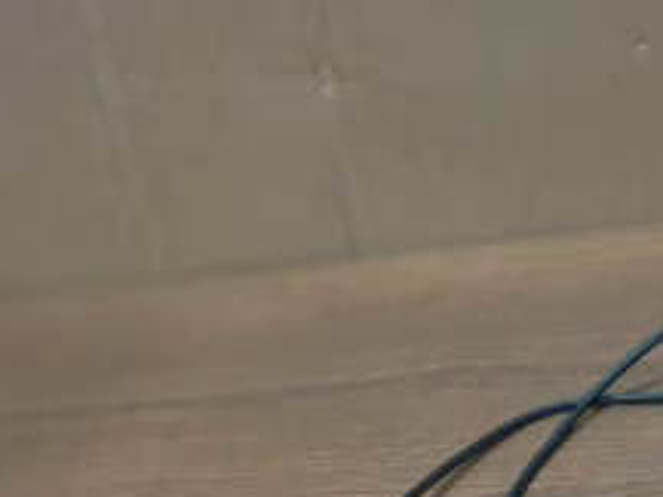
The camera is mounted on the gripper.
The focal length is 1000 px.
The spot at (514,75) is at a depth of 0.594 meters.
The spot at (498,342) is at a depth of 0.513 meters.
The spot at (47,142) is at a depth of 0.690 meters.
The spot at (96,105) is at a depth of 0.670 meters.
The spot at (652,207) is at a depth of 0.604 meters.
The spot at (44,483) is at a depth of 0.496 meters.
